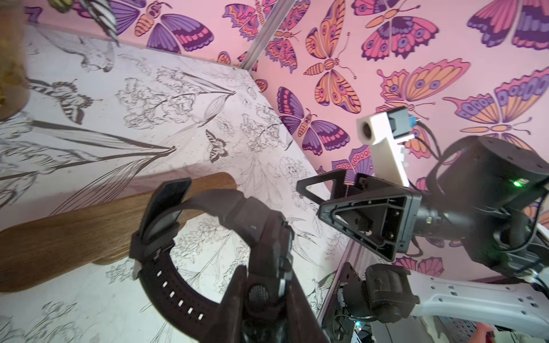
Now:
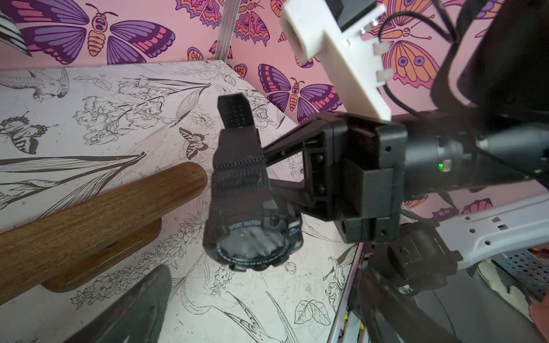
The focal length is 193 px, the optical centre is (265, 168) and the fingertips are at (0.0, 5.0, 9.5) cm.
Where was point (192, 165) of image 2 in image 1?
[228, 176]
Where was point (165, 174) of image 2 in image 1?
[208, 180]
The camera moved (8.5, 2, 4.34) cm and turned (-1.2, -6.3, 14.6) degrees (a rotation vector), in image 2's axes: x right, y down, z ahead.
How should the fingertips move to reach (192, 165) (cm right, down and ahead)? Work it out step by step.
Same point in image 1: (228, 176)
Lens distortion: small
Without the rotation = (228, 176) rotated by (1.2, 6.3, -14.6) degrees = (252, 178)
Shift in x = 252 - 192 = 60 px
Pixels from centre = 252 - 265 = -13 px
Depth = (focal length * move right - pixels from centre * move ahead) / shift = (193 * 8.5 - (-13) * 4.34) / 60 = (1640.5 - (-56.42)) / 60 = 1696.92 / 60 = 28.3 cm
Right of the camera ~ -10.6 cm
Down from the camera ~ -0.3 cm
From the fingertips = (right, down, depth) - fingertips = (-10.6, -0.3, 28.3) - (0.0, 5.0, 9.5) = (-10.6, -5.3, 18.8) cm
Would closing now pinch that exact spot? no
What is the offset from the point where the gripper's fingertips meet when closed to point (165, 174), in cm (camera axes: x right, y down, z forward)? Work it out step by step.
Same point in image 1: (208, 180)
Lens distortion: small
Without the rotation = (208, 180) rotated by (1.2, 6.3, -14.6) degrees = (234, 187)
Shift in x = 234 - 165 = 69 px
Pixels from centre = 234 - 265 = -31 px
Depth = (focal length * move right - pixels from centre * move ahead) / shift = (193 * 8.5 - (-31) * 4.34) / 69 = (1640.5 - (-134.54)) / 69 = 1775.04 / 69 = 25.7 cm
Right of the camera = (x - centre x) * depth / focal length = (165 - 265) * 25.7 / 193 = -13.3 cm
Down from the camera = (y - centre y) * depth / focal length = (174 - 168) * 25.7 / 193 = 0.8 cm
From the fingertips = (right, down, depth) - fingertips = (-13.3, 0.8, 25.7) - (0.0, 5.0, 9.5) = (-13.3, -4.2, 16.2) cm
Would closing now pinch that exact spot? no
